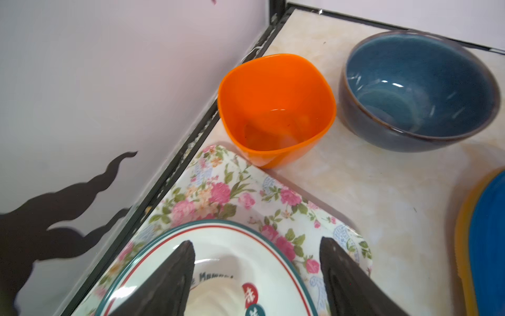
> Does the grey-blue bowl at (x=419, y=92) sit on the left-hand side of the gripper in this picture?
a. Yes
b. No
b.
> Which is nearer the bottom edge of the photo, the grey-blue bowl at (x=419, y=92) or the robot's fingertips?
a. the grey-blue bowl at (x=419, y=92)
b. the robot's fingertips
b.
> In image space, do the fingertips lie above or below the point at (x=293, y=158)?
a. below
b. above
a.
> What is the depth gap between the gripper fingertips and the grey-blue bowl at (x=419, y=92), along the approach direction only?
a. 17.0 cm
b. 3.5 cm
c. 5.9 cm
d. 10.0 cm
a.
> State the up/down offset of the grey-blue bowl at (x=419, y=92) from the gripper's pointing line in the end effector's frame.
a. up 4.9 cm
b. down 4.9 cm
a.
